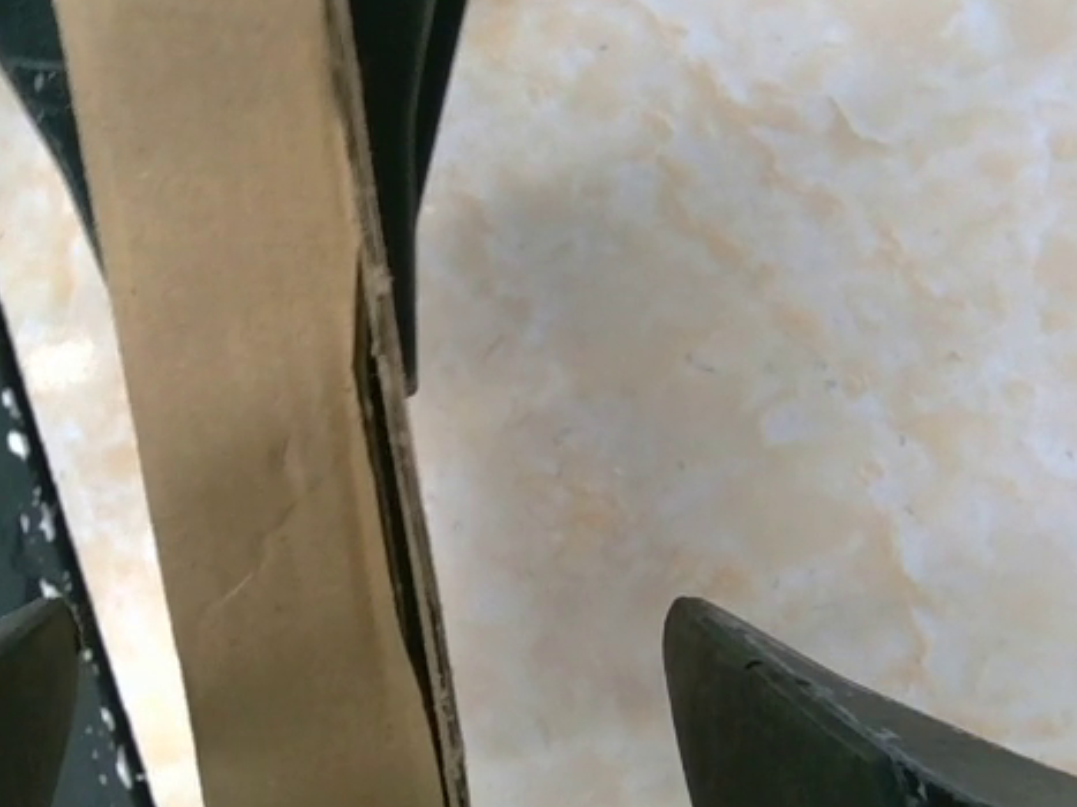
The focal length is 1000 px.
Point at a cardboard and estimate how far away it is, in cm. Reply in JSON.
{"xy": [204, 10], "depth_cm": 10.2}
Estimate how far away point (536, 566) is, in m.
0.334
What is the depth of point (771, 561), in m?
0.321
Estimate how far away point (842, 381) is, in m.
0.324
